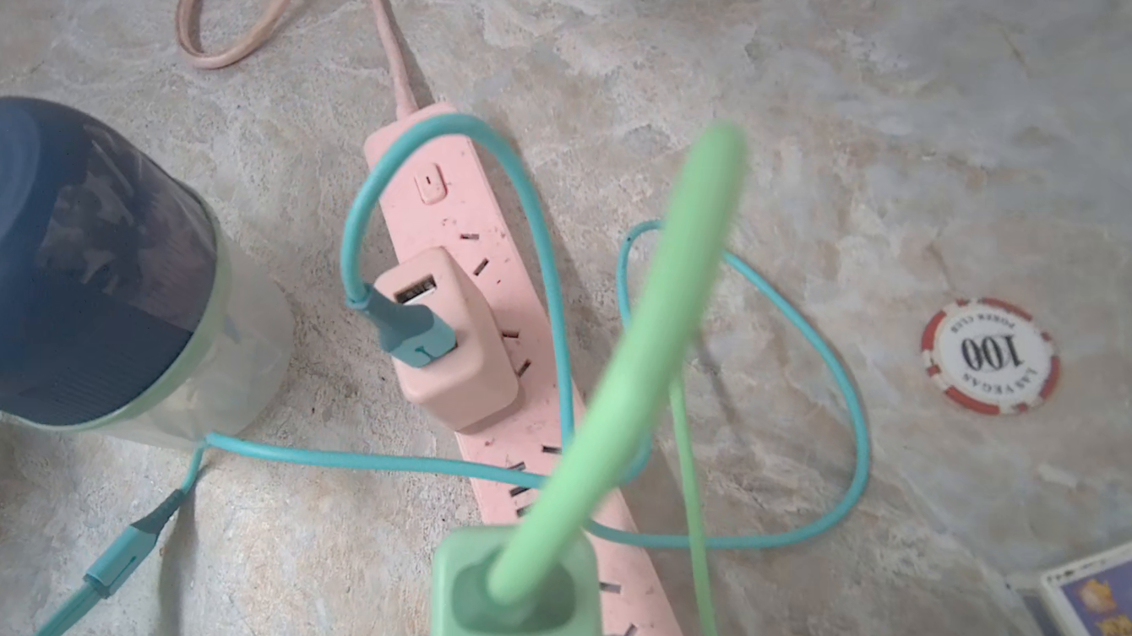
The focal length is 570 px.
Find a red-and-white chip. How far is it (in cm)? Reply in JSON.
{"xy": [990, 357], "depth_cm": 20.3}
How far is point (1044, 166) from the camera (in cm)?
22.7
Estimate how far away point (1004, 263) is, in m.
0.216
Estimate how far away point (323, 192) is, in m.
0.286
